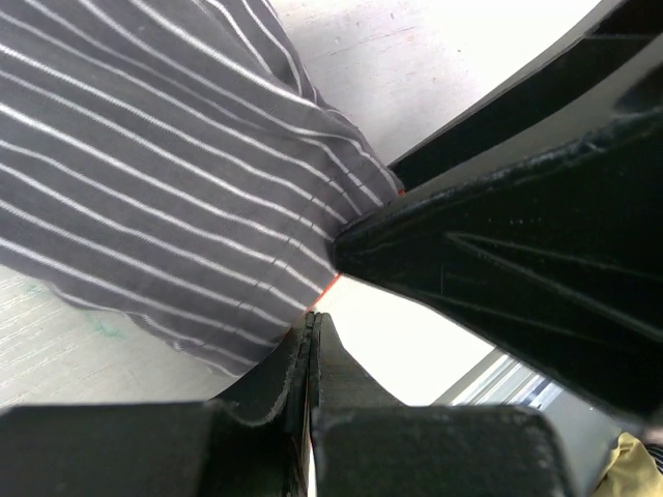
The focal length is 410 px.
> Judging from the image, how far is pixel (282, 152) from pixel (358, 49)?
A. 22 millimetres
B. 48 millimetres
B. 48 millimetres
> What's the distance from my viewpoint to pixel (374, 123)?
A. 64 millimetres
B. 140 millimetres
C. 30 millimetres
B. 140 millimetres
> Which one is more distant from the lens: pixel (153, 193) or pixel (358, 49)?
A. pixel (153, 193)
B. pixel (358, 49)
B. pixel (358, 49)
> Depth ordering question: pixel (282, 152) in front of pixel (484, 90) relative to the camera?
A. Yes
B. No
A. Yes
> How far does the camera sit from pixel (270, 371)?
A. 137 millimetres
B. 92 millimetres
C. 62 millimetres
B. 92 millimetres
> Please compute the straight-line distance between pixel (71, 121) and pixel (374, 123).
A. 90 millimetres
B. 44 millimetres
A. 90 millimetres
